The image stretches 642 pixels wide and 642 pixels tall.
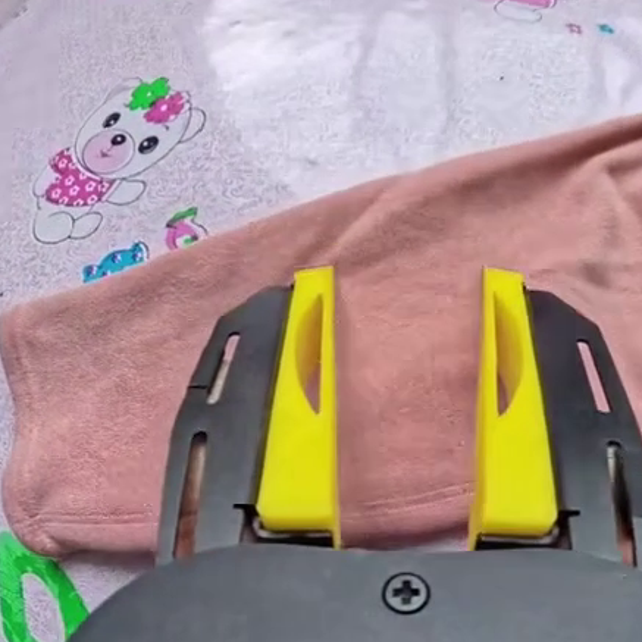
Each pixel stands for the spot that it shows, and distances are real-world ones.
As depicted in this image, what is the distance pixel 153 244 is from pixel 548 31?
0.304 metres

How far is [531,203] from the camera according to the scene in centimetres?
18.7

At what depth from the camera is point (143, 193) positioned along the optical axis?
23.2 centimetres

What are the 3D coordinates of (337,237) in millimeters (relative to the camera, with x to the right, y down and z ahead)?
(7, -40, 195)

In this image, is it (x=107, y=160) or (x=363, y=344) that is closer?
(x=363, y=344)

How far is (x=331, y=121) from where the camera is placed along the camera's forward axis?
0.733ft

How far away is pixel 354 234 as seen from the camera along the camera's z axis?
0.641 ft

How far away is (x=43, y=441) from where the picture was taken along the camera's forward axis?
197 mm

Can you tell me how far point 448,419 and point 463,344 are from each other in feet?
0.110

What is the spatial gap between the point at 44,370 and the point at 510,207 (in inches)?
10.55

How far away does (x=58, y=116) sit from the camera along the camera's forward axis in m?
0.277

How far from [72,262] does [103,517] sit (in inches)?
5.64

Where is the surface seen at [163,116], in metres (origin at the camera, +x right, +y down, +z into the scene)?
(-0.110, -0.132, 0.249)

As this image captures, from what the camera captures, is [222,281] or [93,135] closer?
[222,281]

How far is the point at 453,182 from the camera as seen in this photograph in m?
0.191

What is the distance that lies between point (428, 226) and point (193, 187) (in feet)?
0.440

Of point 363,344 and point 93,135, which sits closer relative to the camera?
point 363,344

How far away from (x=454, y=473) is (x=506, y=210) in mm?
129

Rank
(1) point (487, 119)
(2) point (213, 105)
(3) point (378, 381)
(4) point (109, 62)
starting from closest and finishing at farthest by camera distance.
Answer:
(3) point (378, 381)
(1) point (487, 119)
(2) point (213, 105)
(4) point (109, 62)

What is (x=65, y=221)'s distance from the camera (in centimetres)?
23.9

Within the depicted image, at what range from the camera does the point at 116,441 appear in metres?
0.190

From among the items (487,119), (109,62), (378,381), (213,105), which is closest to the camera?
(378,381)

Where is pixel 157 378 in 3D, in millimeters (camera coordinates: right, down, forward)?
(-80, 28, 196)
